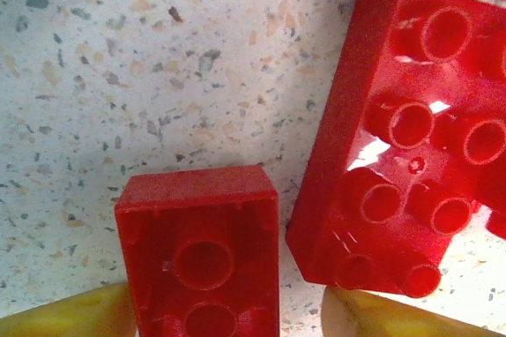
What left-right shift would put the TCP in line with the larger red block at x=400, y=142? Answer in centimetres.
right: 3.4
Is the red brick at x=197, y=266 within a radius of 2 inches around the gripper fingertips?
yes
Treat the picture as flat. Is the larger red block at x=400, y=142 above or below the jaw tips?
above
